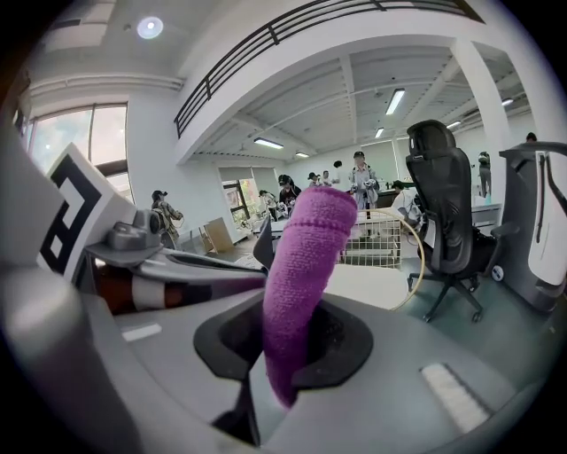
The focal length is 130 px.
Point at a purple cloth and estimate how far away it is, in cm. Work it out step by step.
Pixel: (317, 230)
Endpoints: (267, 282), (319, 300)
Size in pixels = sqrt((319 - 267)^2 + (300 - 282)^2) = 55 px
Actual size ≈ 3.1 cm
Depth = focal length * actual size / size in pixels = 130 * 3.1 / 55 = 7.3 cm
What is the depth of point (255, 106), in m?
1.945
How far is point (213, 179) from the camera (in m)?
3.586
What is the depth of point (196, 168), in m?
3.113
